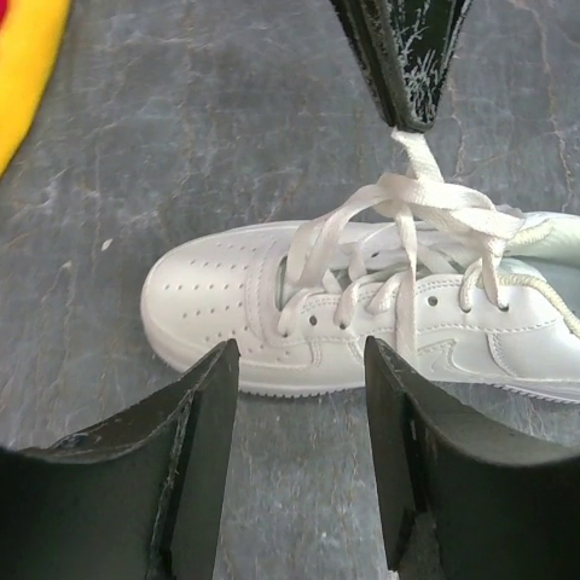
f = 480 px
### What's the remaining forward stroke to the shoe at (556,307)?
2.2 centimetres

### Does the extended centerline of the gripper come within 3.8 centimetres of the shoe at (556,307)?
No

